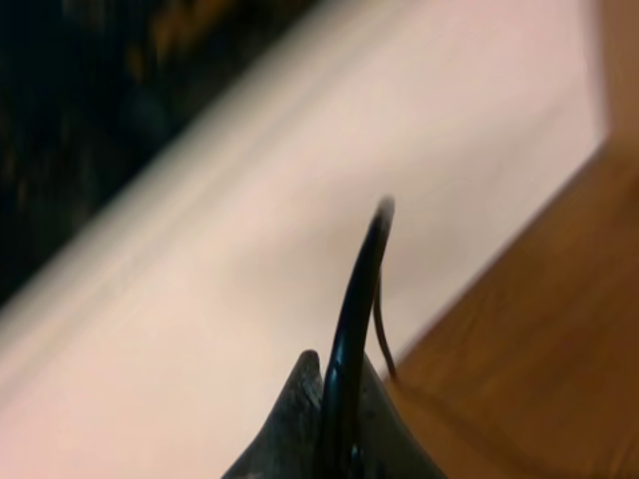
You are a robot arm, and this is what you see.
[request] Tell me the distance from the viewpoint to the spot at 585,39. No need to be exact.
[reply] Maybe 0.48 meters.
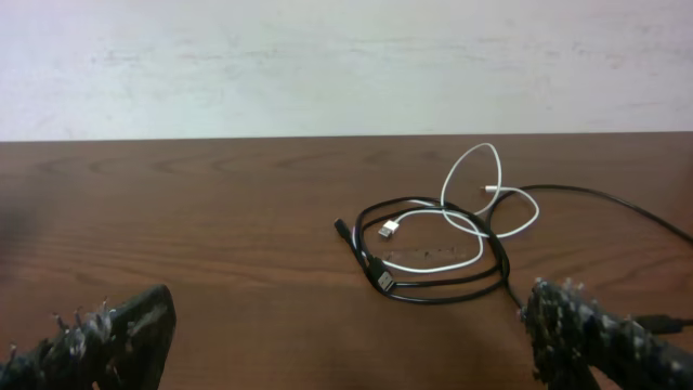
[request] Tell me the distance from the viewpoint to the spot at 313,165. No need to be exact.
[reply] Maybe 0.52 meters.
